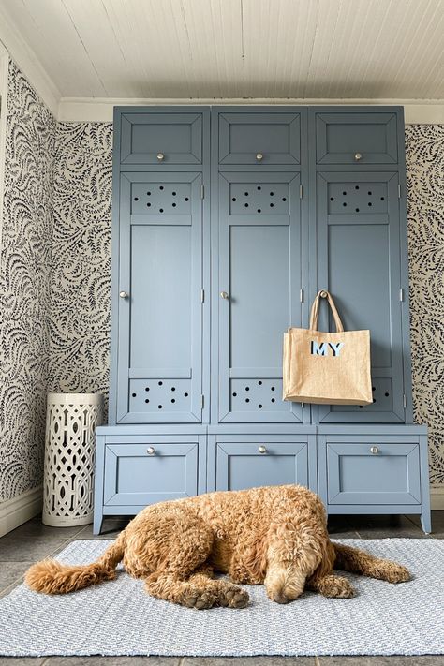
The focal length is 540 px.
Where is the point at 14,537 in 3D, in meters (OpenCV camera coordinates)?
(-0.92, 0.91, 2.39)

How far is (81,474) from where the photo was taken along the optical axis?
2637 millimetres

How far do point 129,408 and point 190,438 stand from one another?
34 cm

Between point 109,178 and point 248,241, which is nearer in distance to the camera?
point 248,241

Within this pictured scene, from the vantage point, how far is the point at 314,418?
2.60 meters

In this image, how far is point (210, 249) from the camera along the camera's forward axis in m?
2.70

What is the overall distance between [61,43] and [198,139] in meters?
0.82

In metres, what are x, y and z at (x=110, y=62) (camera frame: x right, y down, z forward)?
(-0.59, -1.42, 2.83)

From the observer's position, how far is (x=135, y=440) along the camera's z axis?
2.52 metres

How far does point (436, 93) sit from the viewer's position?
3.12 metres

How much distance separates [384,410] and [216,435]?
32.3 inches

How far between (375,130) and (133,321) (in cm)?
156

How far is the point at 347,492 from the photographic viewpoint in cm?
249

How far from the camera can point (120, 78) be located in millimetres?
2979

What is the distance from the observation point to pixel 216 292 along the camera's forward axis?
268cm

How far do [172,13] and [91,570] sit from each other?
2306 millimetres

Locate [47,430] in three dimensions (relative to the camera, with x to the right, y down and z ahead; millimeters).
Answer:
(-870, 485, 2686)

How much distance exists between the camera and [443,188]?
3170 millimetres

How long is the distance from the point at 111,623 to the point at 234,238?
1820 mm

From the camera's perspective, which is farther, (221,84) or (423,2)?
(221,84)
